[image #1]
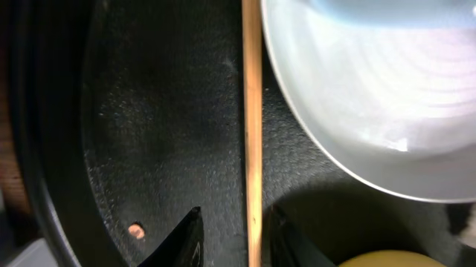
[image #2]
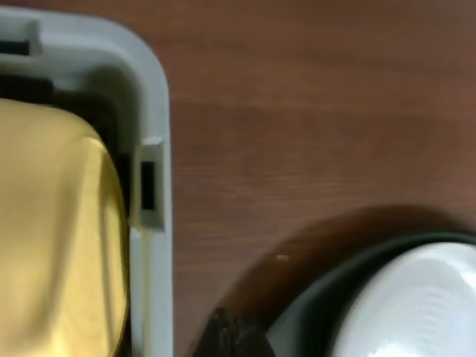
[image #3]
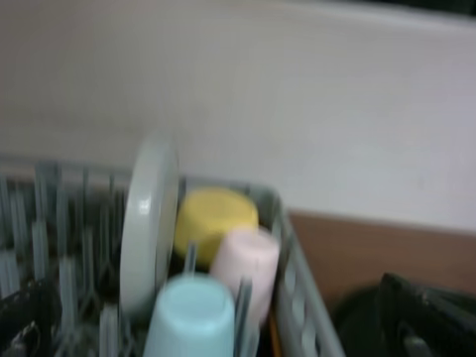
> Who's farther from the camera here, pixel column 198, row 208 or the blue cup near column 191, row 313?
pixel column 198, row 208
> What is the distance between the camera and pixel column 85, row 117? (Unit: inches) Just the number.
23
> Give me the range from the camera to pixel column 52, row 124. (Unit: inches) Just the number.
23
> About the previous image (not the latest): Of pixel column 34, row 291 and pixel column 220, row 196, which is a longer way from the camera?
pixel column 220, row 196
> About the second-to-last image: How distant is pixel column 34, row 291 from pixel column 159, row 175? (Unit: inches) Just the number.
2
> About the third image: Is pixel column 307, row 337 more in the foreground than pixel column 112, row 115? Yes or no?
yes
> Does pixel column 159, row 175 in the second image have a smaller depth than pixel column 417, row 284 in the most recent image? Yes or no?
yes
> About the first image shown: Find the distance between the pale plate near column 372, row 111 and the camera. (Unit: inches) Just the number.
5
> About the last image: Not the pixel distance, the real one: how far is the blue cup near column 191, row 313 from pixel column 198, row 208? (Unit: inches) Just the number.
7
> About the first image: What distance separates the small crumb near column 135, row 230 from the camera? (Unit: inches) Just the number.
5
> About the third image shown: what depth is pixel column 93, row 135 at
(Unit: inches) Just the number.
23
